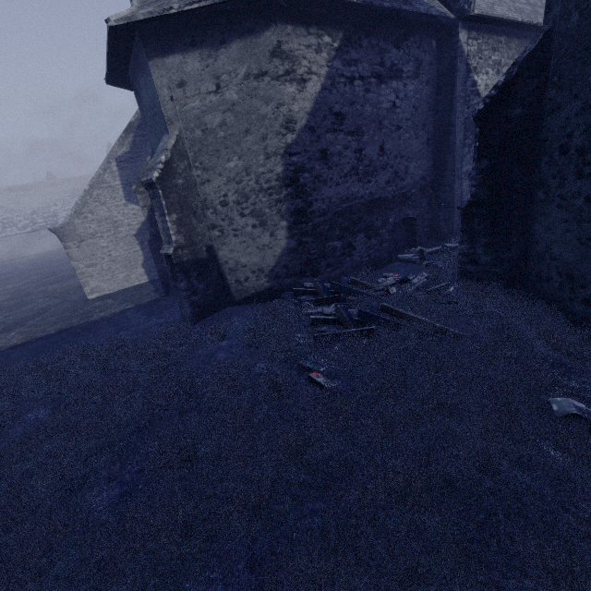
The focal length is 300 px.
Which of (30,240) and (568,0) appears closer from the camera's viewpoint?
(568,0)

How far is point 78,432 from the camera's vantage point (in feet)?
15.4

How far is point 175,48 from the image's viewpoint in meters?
7.03

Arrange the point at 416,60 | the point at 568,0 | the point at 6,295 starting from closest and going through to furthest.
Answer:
the point at 568,0
the point at 416,60
the point at 6,295

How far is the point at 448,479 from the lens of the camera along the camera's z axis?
3303 mm

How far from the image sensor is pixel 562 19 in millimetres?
4695

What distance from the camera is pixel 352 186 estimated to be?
8789 mm

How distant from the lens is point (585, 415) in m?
3.38

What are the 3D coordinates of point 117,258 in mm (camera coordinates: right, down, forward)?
(-8234, -1732, 13688)

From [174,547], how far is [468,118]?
43.3 ft

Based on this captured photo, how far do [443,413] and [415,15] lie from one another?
35.9ft

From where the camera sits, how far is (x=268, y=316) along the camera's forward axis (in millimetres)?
7254

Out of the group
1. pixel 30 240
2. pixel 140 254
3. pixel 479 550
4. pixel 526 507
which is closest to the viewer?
pixel 479 550

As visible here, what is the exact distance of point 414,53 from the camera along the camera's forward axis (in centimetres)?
895

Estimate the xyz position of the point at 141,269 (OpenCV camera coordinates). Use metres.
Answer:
(-7.48, -1.28, 14.38)

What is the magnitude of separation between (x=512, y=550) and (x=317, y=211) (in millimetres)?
7455

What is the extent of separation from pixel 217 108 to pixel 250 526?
27.7 feet

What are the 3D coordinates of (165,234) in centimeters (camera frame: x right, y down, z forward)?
(-355, -168, 809)

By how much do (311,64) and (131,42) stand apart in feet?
15.3

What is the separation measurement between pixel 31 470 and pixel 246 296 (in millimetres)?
6086

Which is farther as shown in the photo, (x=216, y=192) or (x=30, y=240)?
(x=30, y=240)

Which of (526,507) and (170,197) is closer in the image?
(526,507)

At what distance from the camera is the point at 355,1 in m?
6.89
